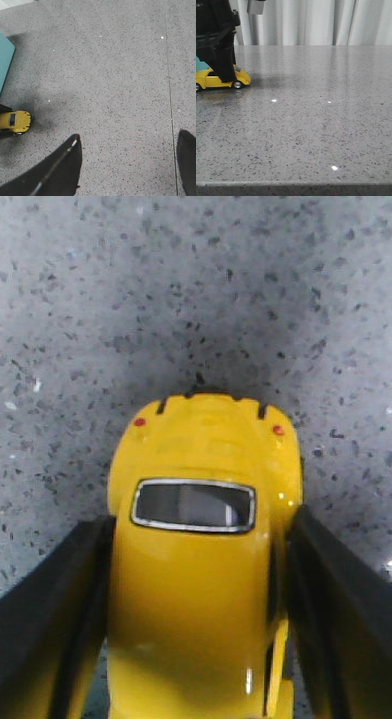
**Question:** How far sideways must you move the gripper to be aligned with the beetle at pixel [12, 120] (mm)?
**Answer:** left: 228

**Question:** Guess how far the beetle at pixel [12, 120] is from the lens. I need it in mm.
**Answer:** 399

